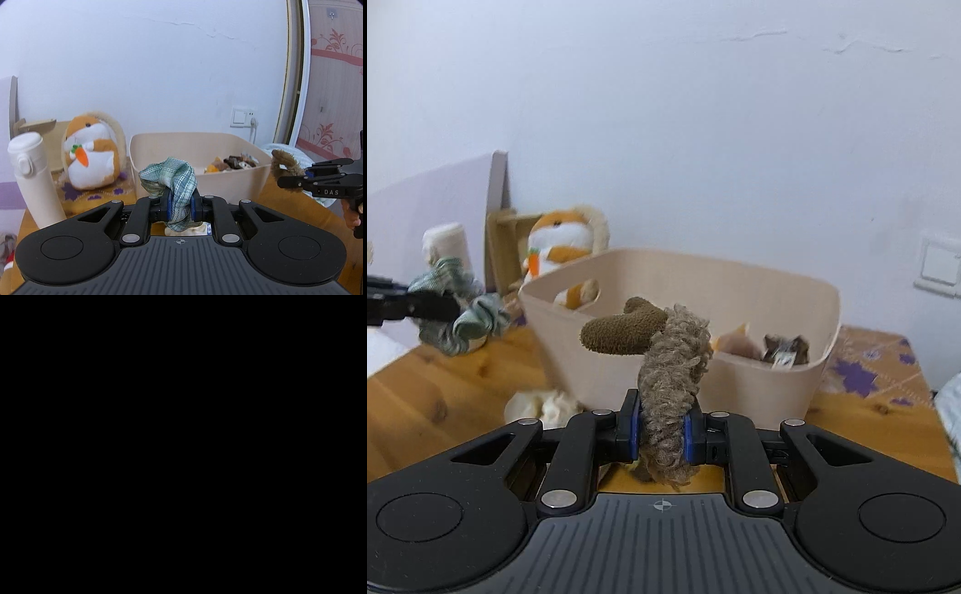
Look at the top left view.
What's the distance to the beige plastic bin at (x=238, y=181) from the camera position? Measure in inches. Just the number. 11.5
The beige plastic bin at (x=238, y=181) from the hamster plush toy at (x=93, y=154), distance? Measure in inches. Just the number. 11.5
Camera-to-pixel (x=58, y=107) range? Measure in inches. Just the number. 15.3
